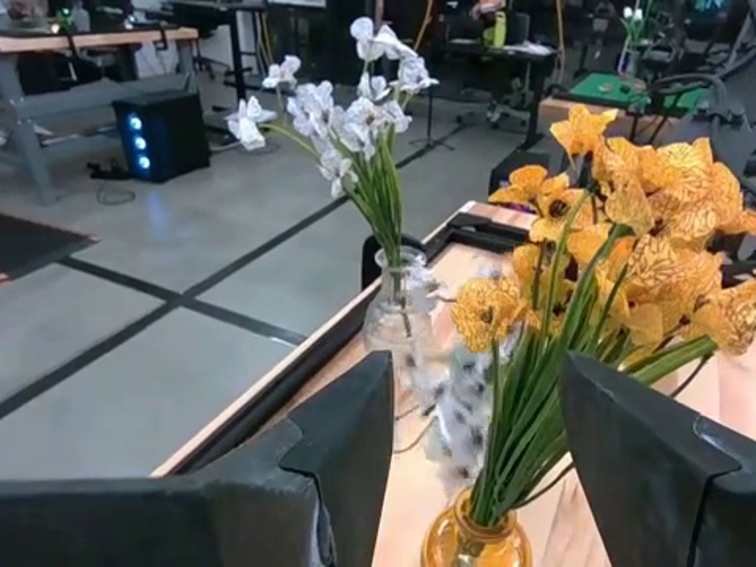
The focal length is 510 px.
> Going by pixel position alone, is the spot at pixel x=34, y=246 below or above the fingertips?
Above.
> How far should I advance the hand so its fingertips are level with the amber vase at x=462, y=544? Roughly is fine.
11 cm.
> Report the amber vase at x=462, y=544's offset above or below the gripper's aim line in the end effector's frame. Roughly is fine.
17 cm down.
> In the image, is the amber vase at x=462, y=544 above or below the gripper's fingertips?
Below.
